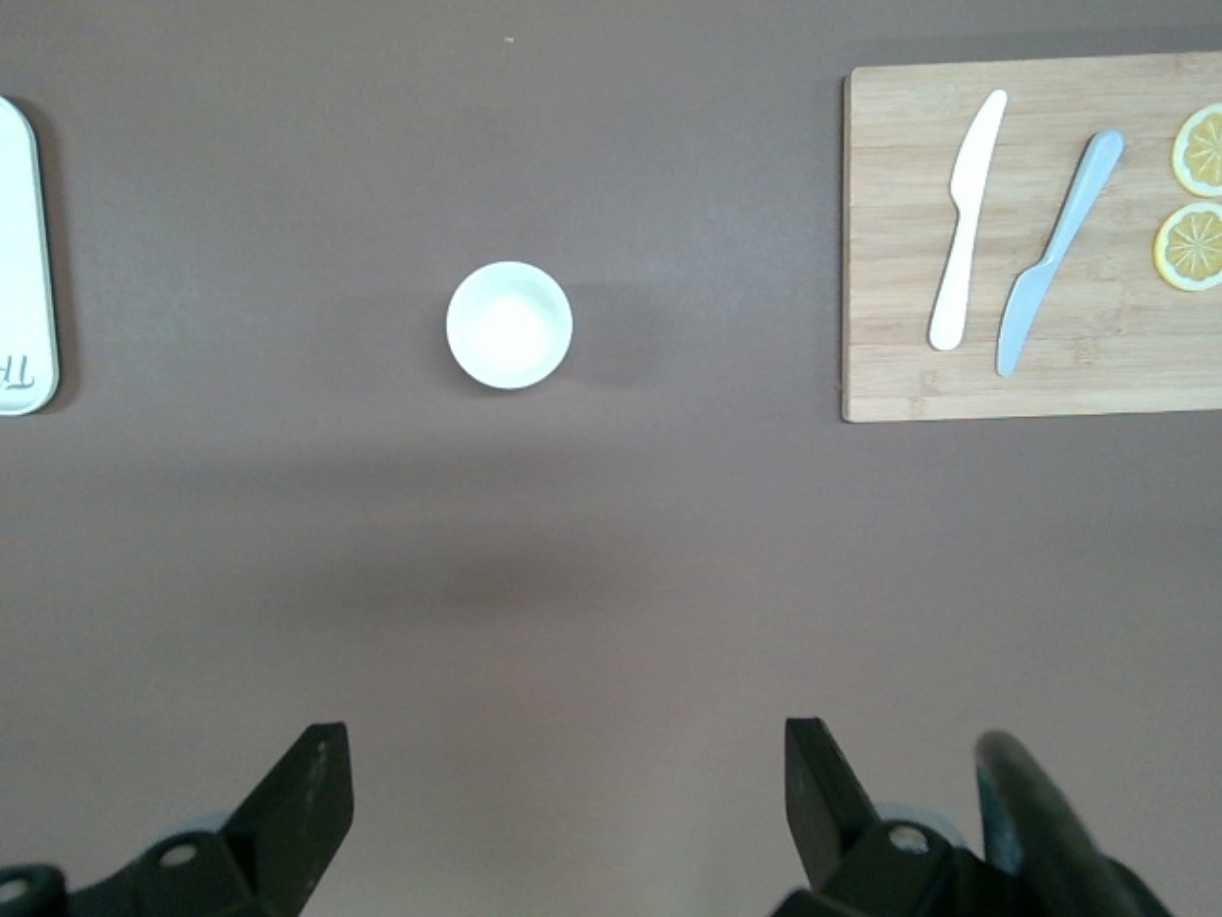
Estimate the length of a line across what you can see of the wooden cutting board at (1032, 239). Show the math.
True span ≈ 23.6 cm
Edge pixels: (1027, 62), (1038, 413)
Span in pixels = √((1038 − 1027)² + (413 − 62)²) = 351 px
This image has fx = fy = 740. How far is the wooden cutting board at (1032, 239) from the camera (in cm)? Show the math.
Distance = focal length × true span / span in pixels = 740 × 23.6 / 351 = 49.8 cm
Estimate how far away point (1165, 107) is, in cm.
49.1
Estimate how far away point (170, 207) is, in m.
0.515
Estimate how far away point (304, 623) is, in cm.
56.2
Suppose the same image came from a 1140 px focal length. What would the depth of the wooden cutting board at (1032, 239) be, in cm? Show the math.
Distance = focal length × true span / span in pixels = 1140 × 23.6 / 351 = 76.6 cm
